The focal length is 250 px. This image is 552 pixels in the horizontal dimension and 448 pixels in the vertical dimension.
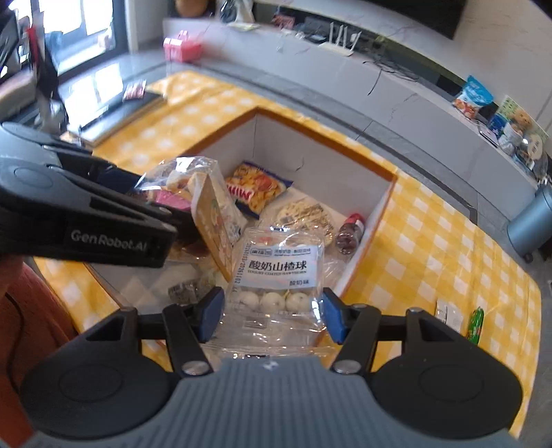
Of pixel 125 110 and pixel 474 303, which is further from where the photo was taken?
pixel 125 110

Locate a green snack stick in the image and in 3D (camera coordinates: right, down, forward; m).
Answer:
[476, 326], at (0.312, 0.144, 0.282)

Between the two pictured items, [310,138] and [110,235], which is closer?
[110,235]

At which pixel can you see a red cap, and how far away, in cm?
[354,220], 31.8 cm

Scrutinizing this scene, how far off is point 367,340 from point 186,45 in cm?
208.4

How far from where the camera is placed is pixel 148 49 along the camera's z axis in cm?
179.2

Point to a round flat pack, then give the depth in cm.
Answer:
[305, 214], 34.2 cm

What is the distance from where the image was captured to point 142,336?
0.078 meters

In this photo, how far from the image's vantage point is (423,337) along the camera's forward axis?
2.86 inches

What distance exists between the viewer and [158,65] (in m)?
1.557

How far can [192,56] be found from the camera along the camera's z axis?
5.130 feet

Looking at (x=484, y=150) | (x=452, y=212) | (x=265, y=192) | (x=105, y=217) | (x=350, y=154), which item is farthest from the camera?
(x=484, y=150)

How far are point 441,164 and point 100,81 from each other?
249.4cm

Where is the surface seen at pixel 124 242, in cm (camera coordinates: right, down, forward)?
(-5.8, 0.4, 9.0)

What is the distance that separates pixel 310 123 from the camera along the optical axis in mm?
512

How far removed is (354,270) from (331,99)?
1.481 m

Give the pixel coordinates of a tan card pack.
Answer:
[214,221]

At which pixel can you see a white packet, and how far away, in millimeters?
(449, 315), 301 millimeters

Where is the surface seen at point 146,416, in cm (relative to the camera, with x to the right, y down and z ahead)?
(-2.5, 3.7, 3.7)

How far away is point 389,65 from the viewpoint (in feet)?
3.960

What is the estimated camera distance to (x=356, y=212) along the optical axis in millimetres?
360

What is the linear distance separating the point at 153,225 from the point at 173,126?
0.434m
